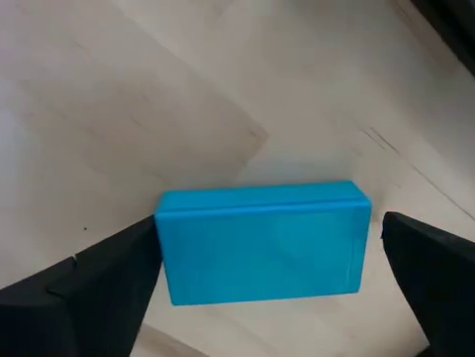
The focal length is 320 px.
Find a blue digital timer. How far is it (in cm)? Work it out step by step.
Location: (261, 243)
Opposite edges: (161, 249), (368, 237)
Size in the image = sqrt((368 - 161)^2 + (249 - 237)^2) = 207 px
Actual size ≈ 6.3 cm
Depth = focal length * actual size / size in the image = 320 * 6.3 / 207 = 9.7 cm
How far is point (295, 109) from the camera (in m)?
0.098
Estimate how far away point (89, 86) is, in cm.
9.1
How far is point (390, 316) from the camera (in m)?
0.136
